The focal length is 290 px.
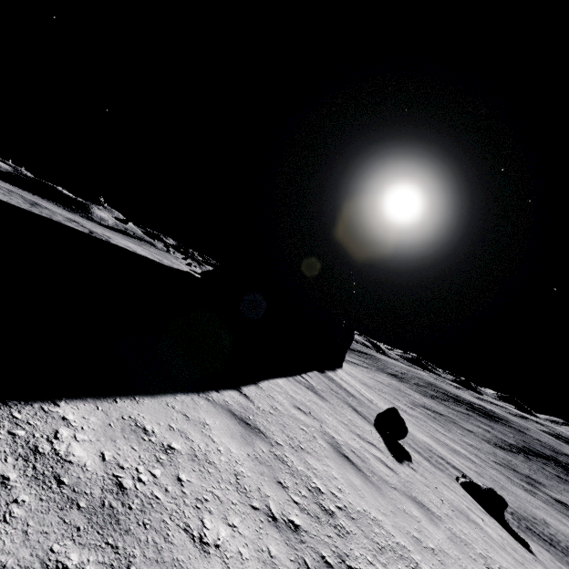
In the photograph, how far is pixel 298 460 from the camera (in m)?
4.01

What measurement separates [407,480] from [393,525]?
3088mm

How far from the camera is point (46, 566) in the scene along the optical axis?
1.29 meters

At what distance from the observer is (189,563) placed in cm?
172

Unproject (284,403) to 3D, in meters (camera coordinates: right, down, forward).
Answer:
(-0.01, 2.57, 6.10)

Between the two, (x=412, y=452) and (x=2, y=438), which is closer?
(x=2, y=438)

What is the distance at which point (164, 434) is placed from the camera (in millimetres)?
2668

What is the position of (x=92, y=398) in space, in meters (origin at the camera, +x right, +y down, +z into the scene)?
(-1.63, 1.00, 2.48)

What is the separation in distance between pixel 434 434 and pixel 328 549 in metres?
26.5

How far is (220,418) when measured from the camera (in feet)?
12.0

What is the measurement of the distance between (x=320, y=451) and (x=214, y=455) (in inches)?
103

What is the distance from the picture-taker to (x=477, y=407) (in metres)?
56.5

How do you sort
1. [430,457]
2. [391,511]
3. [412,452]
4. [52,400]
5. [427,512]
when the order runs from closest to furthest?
1. [52,400]
2. [391,511]
3. [427,512]
4. [412,452]
5. [430,457]

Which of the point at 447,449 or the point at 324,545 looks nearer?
the point at 324,545

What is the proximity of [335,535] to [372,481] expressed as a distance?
2.55 metres

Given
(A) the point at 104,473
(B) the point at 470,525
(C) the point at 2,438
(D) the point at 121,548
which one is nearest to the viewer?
(D) the point at 121,548

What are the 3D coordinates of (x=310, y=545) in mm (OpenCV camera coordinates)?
(232, 2347, 2563)

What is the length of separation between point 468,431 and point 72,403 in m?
45.1

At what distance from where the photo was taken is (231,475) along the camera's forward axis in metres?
2.75

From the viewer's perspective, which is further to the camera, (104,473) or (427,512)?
(427,512)

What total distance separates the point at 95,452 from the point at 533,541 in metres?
16.9

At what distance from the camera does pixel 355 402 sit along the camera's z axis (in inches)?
524

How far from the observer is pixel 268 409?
16.9 feet
